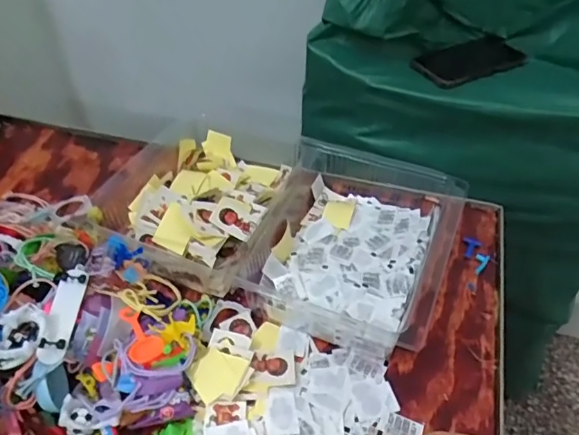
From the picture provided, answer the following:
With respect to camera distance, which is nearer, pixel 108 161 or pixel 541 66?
pixel 108 161

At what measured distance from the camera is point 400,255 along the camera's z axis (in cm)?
46.8

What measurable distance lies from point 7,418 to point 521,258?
0.690 metres

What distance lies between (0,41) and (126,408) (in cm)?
97.2

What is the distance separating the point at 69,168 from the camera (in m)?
0.596

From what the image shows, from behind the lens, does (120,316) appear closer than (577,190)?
Yes

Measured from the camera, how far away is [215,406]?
1.224 ft

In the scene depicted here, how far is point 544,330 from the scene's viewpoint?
0.857 meters

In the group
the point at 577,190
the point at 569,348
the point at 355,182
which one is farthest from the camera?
the point at 569,348

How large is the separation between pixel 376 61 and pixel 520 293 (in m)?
0.442

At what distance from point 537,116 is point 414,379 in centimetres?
38.7

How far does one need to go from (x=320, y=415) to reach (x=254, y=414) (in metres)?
0.049

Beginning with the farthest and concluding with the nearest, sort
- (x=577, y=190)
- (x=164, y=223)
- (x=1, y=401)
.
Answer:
1. (x=577, y=190)
2. (x=164, y=223)
3. (x=1, y=401)

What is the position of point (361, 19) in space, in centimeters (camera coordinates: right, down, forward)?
(9.3, -25.5, 65.1)

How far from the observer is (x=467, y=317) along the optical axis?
0.443 m

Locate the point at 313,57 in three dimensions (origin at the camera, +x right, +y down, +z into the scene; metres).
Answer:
(0.032, -0.219, 0.692)

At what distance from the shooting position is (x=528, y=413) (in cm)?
100.1

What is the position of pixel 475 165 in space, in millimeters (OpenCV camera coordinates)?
(249, -70, 676)

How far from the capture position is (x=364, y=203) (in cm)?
53.9

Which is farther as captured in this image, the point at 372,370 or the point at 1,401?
the point at 372,370

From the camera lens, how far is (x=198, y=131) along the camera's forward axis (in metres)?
0.574

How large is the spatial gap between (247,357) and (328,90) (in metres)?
0.443

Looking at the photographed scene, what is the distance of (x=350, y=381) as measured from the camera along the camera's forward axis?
1.308 ft
